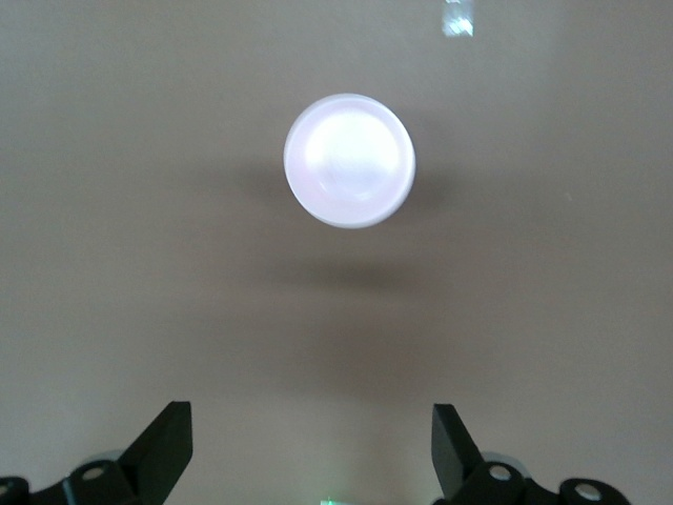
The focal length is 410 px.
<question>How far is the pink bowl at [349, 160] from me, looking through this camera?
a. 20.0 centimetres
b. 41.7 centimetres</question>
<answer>b</answer>
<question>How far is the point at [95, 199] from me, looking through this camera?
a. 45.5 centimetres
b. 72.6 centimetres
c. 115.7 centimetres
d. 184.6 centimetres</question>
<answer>a</answer>
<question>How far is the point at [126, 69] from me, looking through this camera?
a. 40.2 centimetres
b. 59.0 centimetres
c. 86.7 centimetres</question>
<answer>a</answer>
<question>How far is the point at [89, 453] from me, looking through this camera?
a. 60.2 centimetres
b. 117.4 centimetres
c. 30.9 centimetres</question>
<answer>a</answer>
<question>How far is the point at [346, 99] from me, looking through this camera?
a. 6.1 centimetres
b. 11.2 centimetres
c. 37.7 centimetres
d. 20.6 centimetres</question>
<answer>c</answer>
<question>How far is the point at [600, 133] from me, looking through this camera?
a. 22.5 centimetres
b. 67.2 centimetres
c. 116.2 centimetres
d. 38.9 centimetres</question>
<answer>d</answer>
